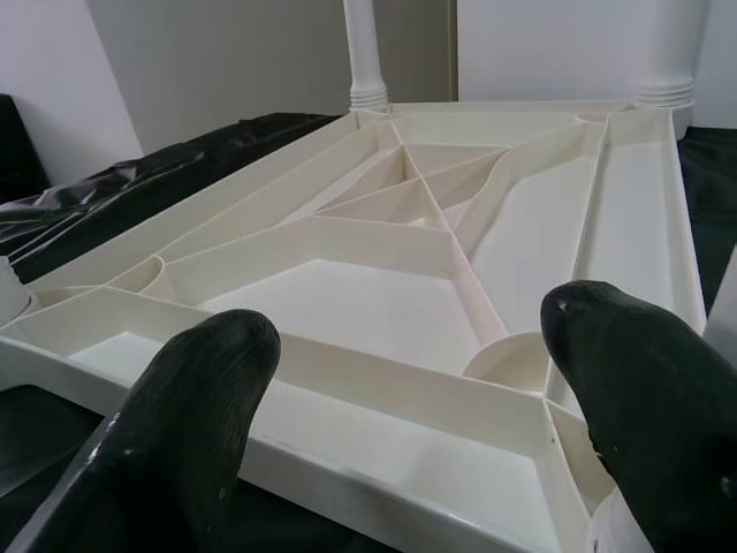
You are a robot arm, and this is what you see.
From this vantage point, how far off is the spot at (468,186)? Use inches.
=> It's roughly 12.2 inches from the lens.
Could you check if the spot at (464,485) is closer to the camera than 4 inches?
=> No.
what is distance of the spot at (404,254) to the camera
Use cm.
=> I'd estimate 24.2 centimeters.
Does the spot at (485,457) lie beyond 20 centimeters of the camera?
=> No.
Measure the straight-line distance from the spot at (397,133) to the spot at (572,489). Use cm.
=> Around 36.4 centimeters.
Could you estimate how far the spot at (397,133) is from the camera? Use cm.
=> It's 42.9 centimeters away.
